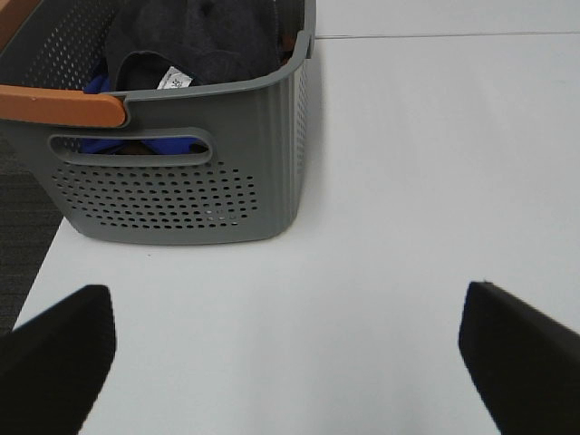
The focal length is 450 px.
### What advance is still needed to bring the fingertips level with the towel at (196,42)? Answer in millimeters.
432 mm

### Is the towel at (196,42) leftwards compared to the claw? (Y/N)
Y

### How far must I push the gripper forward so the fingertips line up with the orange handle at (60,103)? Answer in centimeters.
19.9 cm

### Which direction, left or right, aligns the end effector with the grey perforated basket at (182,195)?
left

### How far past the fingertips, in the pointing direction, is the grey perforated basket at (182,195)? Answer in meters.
0.253 m

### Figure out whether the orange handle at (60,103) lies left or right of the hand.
left

